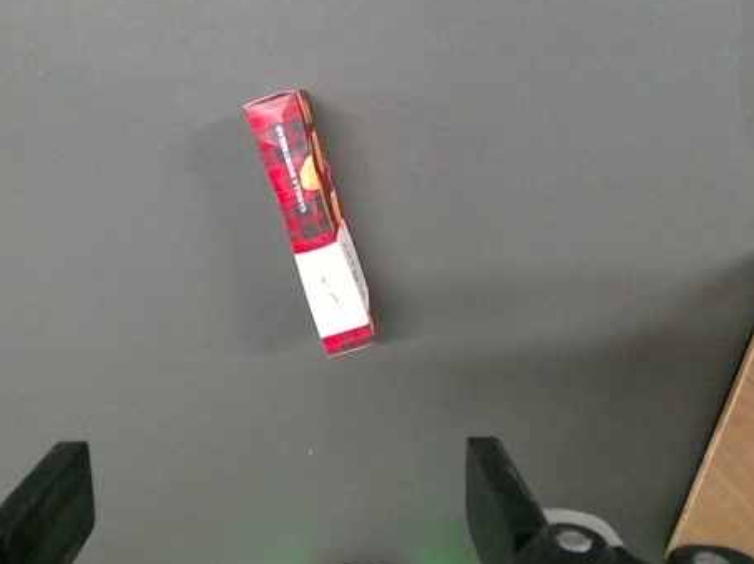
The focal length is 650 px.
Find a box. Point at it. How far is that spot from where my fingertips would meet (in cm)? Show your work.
Where the fingertips would meet: pixel (274, 443), depth: about 16.3 cm
Box: pixel (281, 120), depth: about 47.7 cm
Ahead = object depth - fingertip depth = 47.7 - 16.3 = 31.4 cm
Right of the fingertips: about -1.8 cm
Down from the fingertips: about -13.9 cm
Distance = sqrt(ahead^2 + right^2 + down^2) = sqrt(31.4^2 + (-1.8)^2 + (-13.9)^2) = 34.4 cm
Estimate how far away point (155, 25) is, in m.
0.570
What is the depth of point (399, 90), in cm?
57.6
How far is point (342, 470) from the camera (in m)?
0.655
